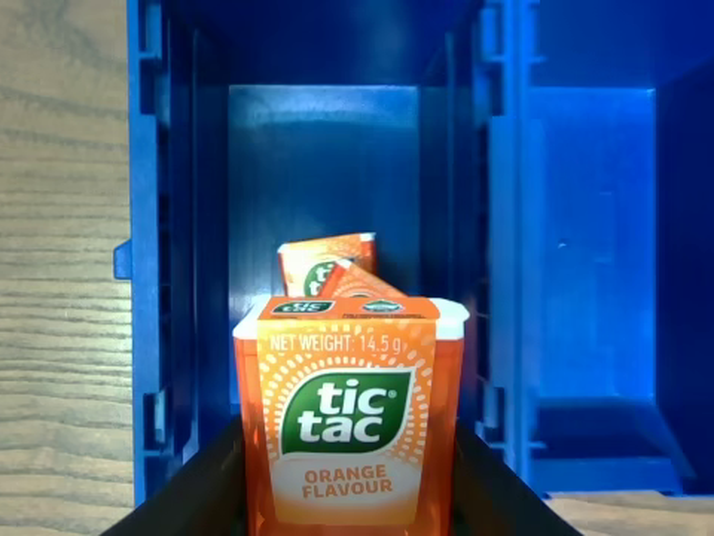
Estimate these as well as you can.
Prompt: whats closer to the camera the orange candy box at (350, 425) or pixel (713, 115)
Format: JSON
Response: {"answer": "orange candy box at (350, 425)"}

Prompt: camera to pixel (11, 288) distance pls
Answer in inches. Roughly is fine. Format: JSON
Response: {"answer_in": 8}

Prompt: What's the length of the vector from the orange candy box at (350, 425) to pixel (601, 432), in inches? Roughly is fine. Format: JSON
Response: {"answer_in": 7}

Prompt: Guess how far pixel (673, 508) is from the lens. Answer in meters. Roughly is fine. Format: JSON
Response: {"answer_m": 0.21}

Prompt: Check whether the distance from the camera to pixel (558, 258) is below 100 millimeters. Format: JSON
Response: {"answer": false}

